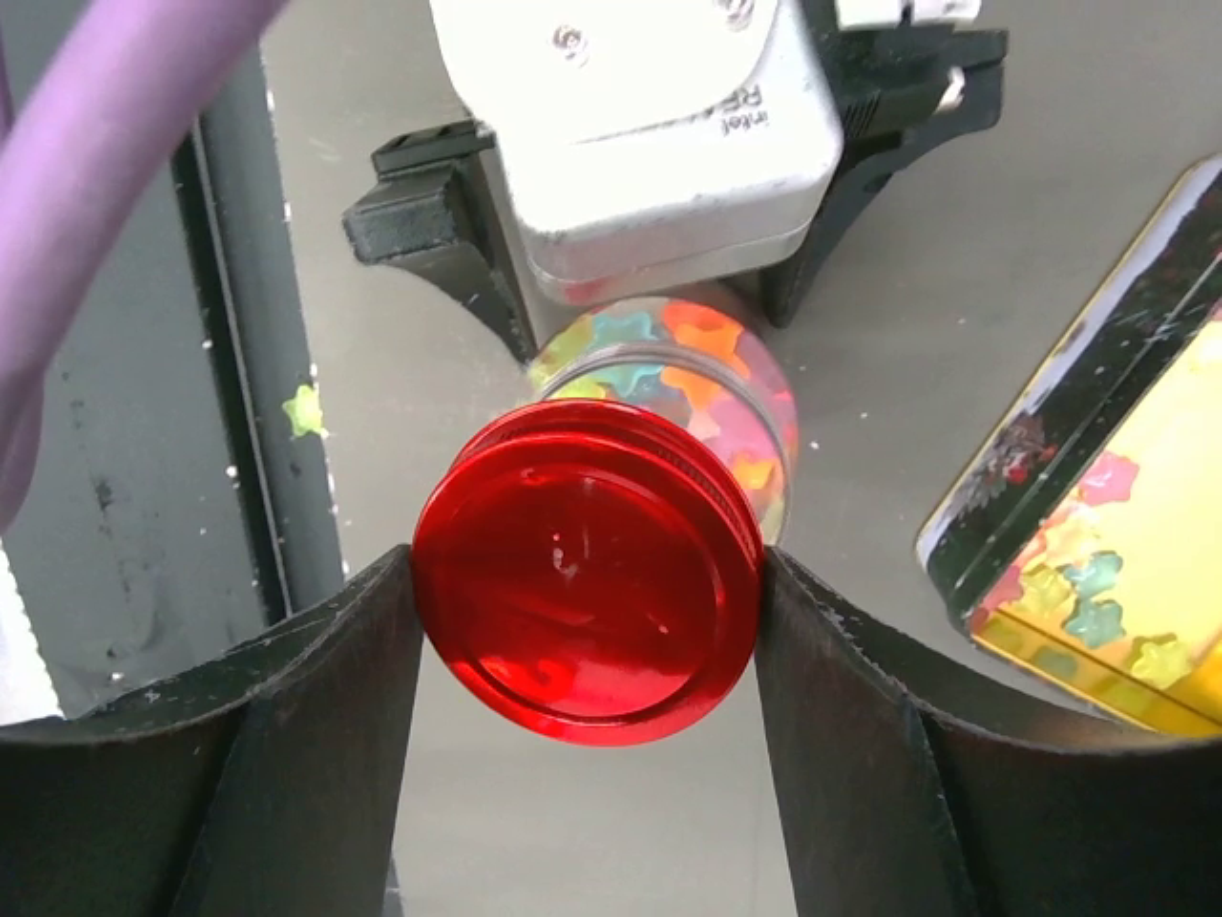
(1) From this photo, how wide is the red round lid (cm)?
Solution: Around 6.3 centimetres, I'd say.
